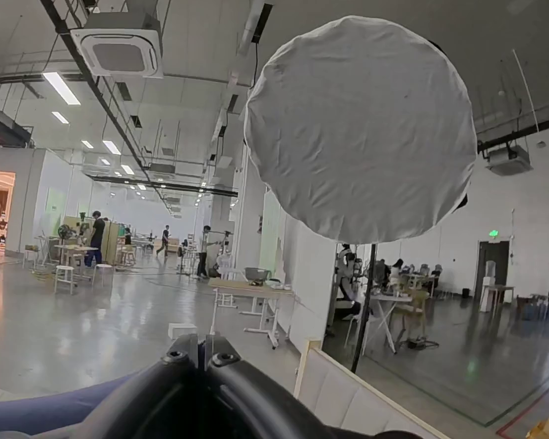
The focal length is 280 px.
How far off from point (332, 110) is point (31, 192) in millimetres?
7064

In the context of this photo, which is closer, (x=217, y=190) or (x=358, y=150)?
(x=358, y=150)

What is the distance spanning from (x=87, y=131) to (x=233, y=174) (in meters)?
4.293

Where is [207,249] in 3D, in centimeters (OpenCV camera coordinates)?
(-167.9, 76.1, 690.9)

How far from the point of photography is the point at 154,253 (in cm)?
664.7

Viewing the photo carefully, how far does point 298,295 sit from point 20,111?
25.233 feet

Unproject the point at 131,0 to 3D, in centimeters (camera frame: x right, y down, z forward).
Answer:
(-214.1, -374.4, 334.4)

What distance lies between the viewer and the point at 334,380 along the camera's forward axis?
0.822m

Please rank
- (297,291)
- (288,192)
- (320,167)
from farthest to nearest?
(297,291) → (288,192) → (320,167)

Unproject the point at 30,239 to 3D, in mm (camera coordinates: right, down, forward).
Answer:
(-5510, 488, 4736)

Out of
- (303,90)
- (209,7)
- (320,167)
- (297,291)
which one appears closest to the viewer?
(303,90)

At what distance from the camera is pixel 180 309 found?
4.165 meters

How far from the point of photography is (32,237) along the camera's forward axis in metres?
4.770

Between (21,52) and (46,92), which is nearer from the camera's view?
(21,52)

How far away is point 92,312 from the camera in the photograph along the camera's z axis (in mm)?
3095

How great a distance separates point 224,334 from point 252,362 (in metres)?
0.872

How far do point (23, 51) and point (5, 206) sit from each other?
151.07 inches

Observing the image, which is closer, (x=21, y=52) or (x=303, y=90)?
(x=303, y=90)

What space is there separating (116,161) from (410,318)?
7.567 meters

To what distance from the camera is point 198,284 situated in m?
6.441

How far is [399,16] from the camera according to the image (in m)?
3.594

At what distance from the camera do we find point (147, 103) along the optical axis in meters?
6.660

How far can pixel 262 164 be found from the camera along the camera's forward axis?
110.2cm
